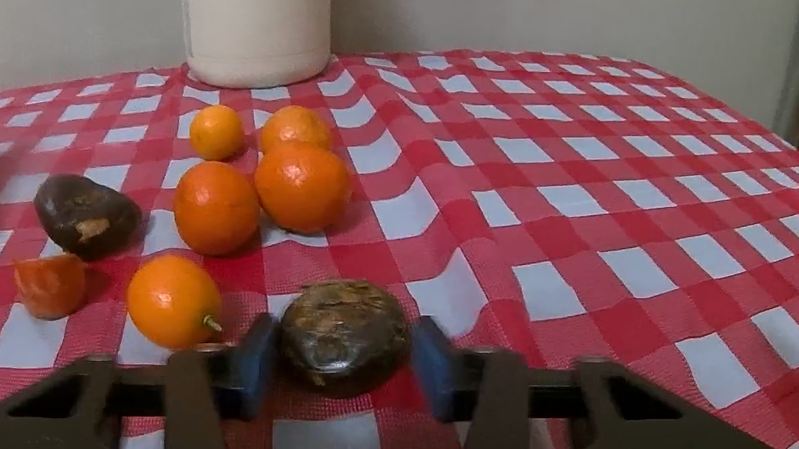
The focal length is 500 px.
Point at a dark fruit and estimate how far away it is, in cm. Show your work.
Location: (344, 340)
Edge pixels: (345, 280), (345, 397)
Size in pixels = 397 - 280 = 117 px
Physical size ≈ 3.3 cm
Distance from the camera = focal length * physical size / size in pixels = 500 * 3.3 / 117 = 14.1 cm
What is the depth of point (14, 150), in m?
0.305
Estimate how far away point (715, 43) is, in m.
0.599
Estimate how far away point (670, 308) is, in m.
0.177
